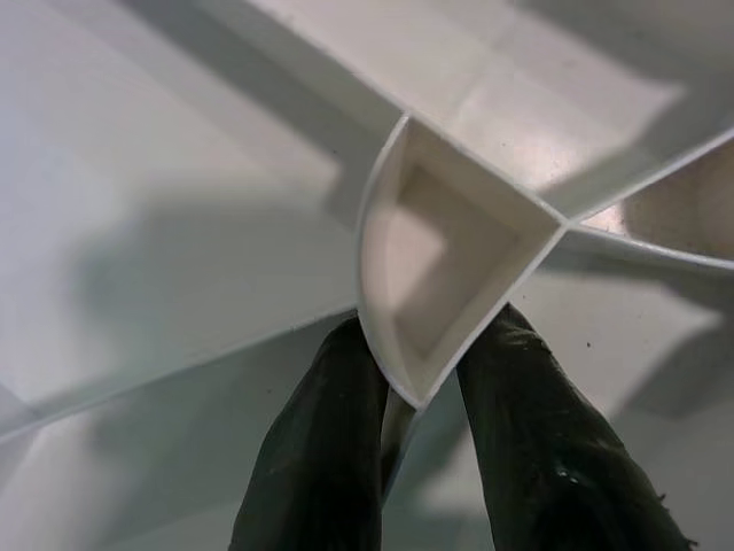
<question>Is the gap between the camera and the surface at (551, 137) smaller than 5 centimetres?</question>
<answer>No.</answer>
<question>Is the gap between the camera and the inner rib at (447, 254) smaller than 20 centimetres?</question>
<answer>Yes.</answer>
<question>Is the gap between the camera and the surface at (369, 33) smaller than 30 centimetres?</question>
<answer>Yes.</answer>
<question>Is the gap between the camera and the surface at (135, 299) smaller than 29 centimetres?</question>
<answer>Yes.</answer>
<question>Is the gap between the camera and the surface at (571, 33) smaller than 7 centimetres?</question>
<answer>No.</answer>
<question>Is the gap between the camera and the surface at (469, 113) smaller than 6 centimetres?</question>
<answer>No.</answer>
